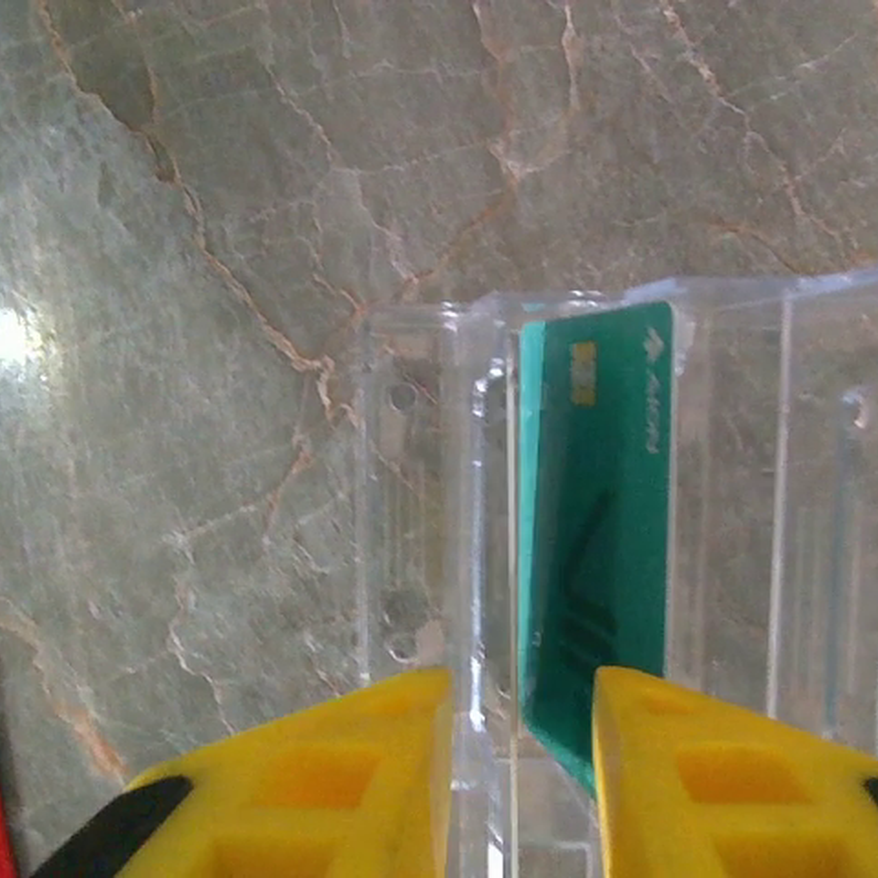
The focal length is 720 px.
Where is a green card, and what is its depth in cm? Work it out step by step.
Position in the image: (595, 531)
Opposite edges: (589, 794), (597, 311)
Apparent size = √((597 - 589)² + (794 - 311)²) = 483 px
True size ≈ 8.6 cm
Depth = focal length × true size / apparent size = 720 × 8.6 / 483 = 12.8 cm
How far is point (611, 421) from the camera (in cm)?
11.7
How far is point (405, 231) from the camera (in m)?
0.170
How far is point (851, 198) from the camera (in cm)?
18.0
